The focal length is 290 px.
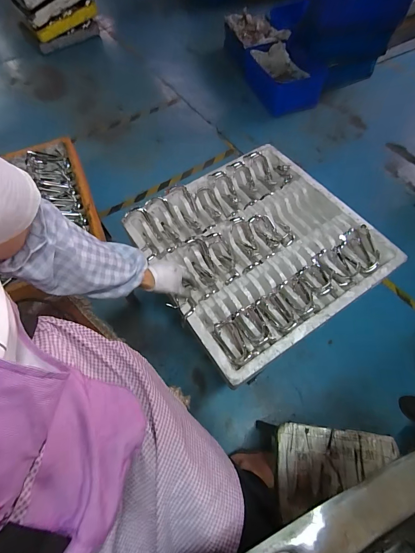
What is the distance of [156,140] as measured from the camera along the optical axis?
2.033 metres

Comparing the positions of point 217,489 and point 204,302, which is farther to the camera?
point 204,302

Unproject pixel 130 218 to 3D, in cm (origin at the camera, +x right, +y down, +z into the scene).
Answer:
(-22.2, -16.9, 84.3)

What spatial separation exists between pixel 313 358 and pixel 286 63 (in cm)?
222.3

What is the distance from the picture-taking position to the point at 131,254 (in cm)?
57.5

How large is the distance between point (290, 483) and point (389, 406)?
0.656 m

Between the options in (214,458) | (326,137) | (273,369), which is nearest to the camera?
(214,458)

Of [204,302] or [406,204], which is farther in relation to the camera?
[406,204]

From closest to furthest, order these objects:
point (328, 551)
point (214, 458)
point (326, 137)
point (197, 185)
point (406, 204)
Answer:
point (328, 551) → point (214, 458) → point (197, 185) → point (406, 204) → point (326, 137)

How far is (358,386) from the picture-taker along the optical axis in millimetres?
1159

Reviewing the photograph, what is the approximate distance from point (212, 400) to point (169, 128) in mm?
1820

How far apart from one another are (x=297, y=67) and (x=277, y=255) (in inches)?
85.43

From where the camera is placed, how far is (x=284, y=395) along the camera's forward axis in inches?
44.74

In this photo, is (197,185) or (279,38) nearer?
(197,185)

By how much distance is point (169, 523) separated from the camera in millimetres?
412

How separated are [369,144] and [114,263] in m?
1.978

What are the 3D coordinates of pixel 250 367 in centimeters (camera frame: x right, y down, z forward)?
(9.1, 19.6, 63.3)

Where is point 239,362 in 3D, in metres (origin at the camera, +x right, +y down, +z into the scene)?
(0.072, 0.193, 0.658)

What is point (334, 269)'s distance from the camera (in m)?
0.783

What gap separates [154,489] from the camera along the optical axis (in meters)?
0.404

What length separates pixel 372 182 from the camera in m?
1.687

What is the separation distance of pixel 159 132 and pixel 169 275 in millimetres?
1779

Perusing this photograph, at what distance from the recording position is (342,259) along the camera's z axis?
0.799m
